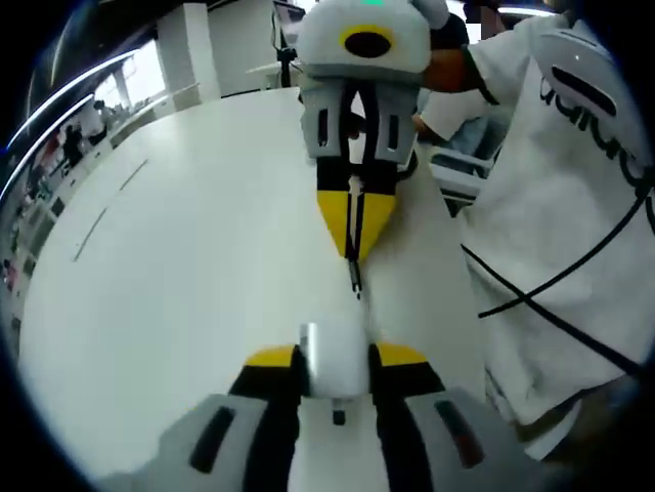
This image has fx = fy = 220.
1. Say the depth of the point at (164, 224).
201 mm
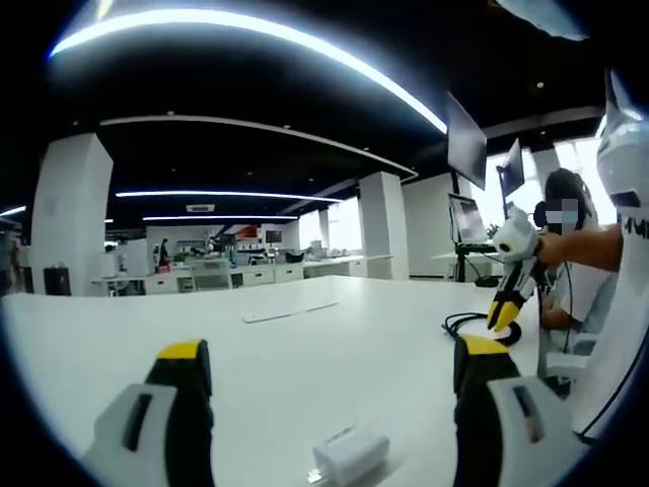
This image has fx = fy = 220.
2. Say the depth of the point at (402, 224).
4917 mm
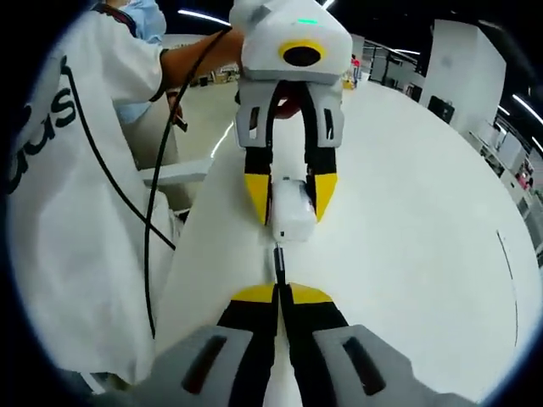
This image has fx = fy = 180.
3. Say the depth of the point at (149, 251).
208 mm
